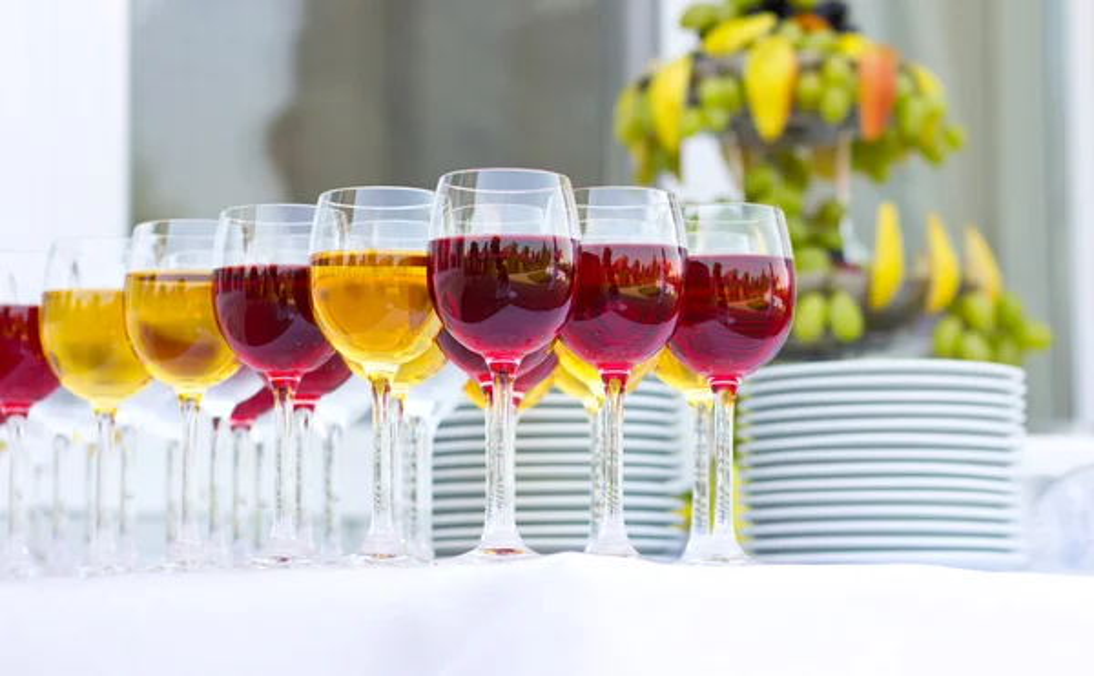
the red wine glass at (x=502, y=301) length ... 0.21 m
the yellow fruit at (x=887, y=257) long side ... 0.08 m
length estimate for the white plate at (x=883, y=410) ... 0.19 m
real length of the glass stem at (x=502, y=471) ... 0.10 m
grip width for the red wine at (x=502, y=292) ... 0.08 m
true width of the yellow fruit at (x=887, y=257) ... 0.02 m
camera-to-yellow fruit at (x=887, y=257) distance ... 1.99 m
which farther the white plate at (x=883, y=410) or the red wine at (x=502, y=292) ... the white plate
